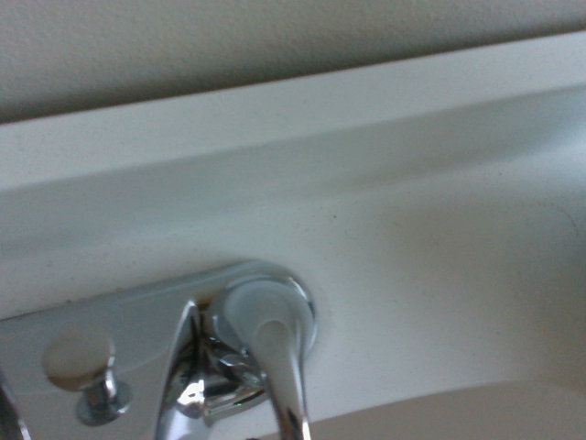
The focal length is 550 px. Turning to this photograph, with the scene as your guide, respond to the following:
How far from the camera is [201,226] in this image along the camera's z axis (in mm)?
225

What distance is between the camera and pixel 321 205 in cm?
23.5

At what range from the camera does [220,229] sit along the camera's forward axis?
22.6 centimetres

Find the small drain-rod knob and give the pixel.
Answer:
(80, 362)

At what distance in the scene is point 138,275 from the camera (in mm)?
218

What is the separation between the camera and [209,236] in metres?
0.225

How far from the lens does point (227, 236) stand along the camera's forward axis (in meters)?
0.226

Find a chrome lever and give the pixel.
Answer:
(268,353)
